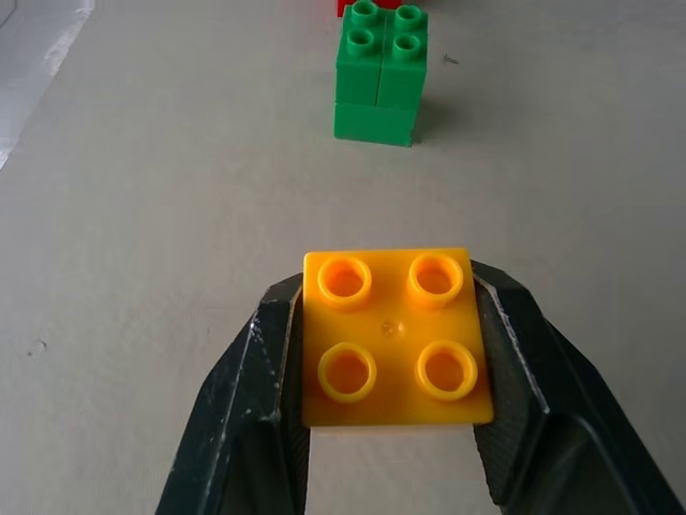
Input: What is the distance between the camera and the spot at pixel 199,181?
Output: roughly 15cm
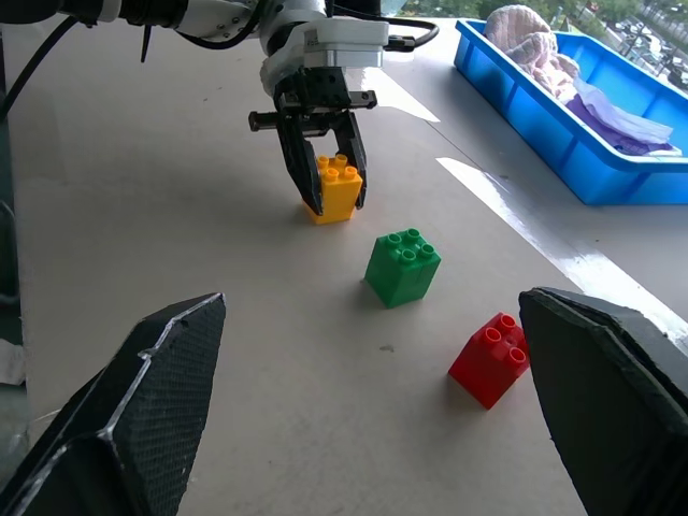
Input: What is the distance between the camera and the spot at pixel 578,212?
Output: roughly 38cm
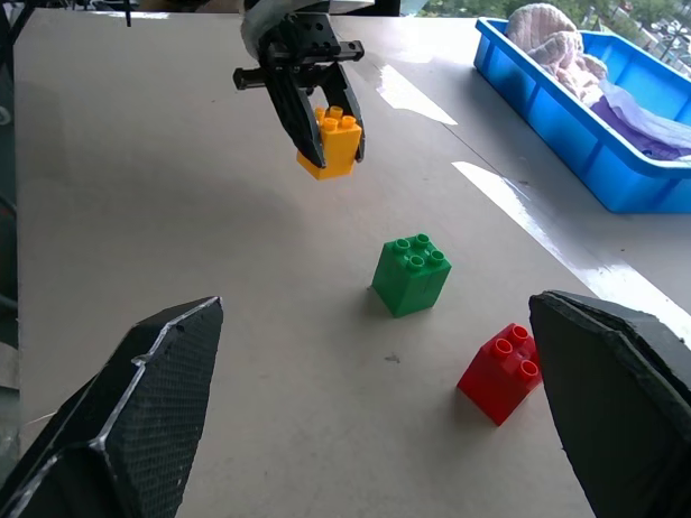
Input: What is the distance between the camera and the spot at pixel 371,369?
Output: roughly 24cm
